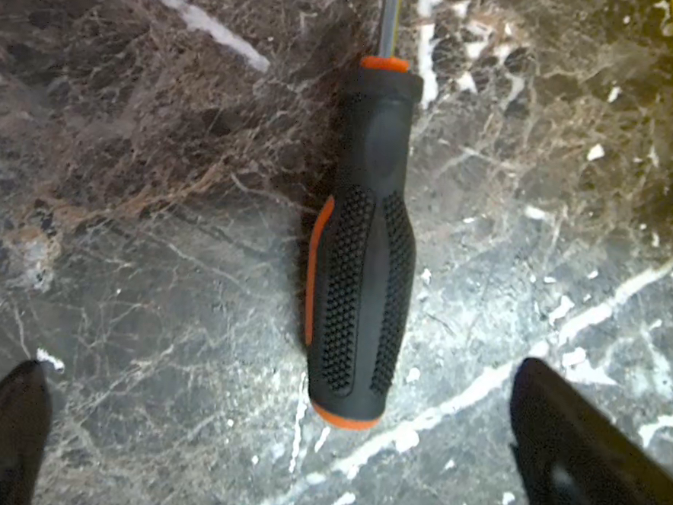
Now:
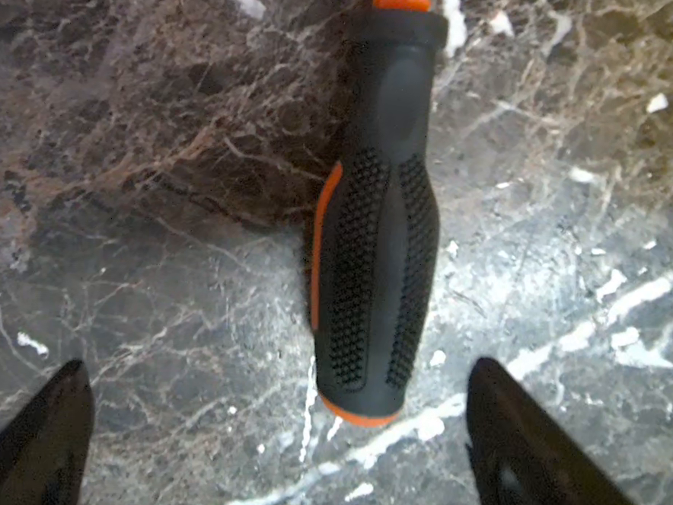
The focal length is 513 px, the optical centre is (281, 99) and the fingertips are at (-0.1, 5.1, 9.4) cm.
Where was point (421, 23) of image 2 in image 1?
[401, 81]
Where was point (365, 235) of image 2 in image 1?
[354, 259]
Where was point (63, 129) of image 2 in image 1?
[89, 163]
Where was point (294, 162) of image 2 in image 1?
[290, 197]
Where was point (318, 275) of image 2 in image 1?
[312, 295]
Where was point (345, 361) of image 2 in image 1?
[335, 369]
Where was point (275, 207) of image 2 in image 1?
[274, 236]
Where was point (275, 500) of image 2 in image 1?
out of view
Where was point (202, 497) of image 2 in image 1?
out of view
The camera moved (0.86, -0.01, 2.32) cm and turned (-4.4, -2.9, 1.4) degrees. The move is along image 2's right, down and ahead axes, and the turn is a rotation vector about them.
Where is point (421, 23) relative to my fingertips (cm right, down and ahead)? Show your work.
In image 1: (401, 81)
Lens distortion: small, but non-square pixels can throw off triangulation
Depth by eye ≈ 11.6 cm
Right of the camera = (x − centre x) × depth / focal length = (421 − 281) × 11.6 / 513 = 3.2 cm
Down from the camera = (y − centre y) × depth / focal length = (23 − 99) × 11.6 / 513 = -1.7 cm
Offset = (right, down, depth) − fingertips = (3.2, -1.7, 11.6) − (-0.1, 5.1, 9.4) = (3.3, -6.8, 2.2) cm
Would closing now pinch that exact spot? no
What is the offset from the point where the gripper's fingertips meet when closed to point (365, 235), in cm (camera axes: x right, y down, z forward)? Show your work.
In image 1: (354, 259)
Lens distortion: small, but non-square pixels can throw off triangulation
Depth by eye ≈ 11.9 cm
Right of the camera ≈ 1.9 cm
Down from the camera ≈ 3.0 cm
Offset = (right, down, depth) − fingertips = (1.9, 3.0, 11.9) − (-0.1, 5.1, 9.4) = (2.0, -2.1, 2.5) cm
Would closing now pinch that exact spot? no
